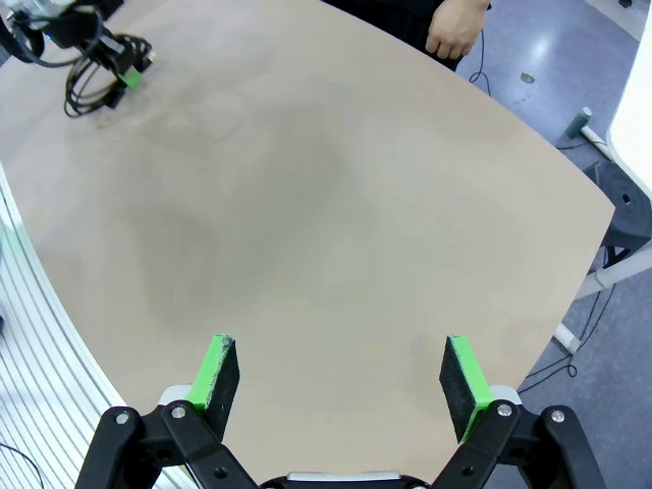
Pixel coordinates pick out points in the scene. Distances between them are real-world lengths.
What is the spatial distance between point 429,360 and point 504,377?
0.287 feet

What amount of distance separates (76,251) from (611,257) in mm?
1374

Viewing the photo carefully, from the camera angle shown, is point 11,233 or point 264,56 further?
point 11,233

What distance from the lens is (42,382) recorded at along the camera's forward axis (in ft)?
1.527

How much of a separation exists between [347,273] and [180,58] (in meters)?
0.432

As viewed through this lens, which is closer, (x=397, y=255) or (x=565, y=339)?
(x=397, y=255)

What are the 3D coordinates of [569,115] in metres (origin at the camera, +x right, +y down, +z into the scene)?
(1.228, -0.687, 1.494)

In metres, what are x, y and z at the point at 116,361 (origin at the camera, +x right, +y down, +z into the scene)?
(-0.240, 0.125, 0.358)

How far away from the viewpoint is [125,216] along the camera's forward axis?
1.354ft

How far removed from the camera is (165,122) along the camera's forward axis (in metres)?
0.455

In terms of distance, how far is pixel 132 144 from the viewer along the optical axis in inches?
17.61

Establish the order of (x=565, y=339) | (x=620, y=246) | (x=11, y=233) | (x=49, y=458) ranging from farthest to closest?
(x=565, y=339)
(x=620, y=246)
(x=11, y=233)
(x=49, y=458)

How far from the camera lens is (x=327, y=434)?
0.331 m

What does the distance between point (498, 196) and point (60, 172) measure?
61.0cm

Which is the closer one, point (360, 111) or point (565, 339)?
point (360, 111)

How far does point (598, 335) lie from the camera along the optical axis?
3.852ft

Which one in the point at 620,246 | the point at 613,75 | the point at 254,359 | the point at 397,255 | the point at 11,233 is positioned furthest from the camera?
the point at 613,75

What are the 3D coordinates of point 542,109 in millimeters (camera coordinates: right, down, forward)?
(1059, -698, 1508)

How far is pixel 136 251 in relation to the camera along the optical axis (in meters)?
0.398

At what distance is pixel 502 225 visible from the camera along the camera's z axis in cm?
39.3

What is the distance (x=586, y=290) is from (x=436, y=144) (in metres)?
0.784

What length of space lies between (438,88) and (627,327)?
1440 mm

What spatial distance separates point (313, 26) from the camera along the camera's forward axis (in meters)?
0.504
